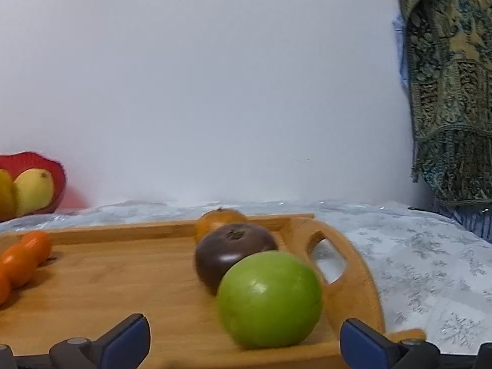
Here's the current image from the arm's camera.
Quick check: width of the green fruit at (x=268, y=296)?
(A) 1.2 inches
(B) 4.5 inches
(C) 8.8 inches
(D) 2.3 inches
D
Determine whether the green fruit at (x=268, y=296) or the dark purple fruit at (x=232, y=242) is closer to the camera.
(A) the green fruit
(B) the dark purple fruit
A
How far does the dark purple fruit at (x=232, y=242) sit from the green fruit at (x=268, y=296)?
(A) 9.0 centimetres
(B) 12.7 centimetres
A
